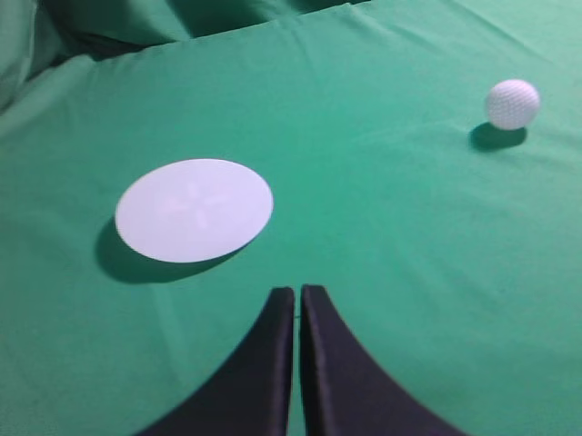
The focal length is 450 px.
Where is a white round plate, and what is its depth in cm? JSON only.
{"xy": [196, 209], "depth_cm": 35.0}
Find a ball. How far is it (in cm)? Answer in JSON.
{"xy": [512, 104], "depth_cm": 35.5}
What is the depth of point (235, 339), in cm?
26.4
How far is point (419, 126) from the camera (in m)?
0.403
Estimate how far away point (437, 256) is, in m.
0.288
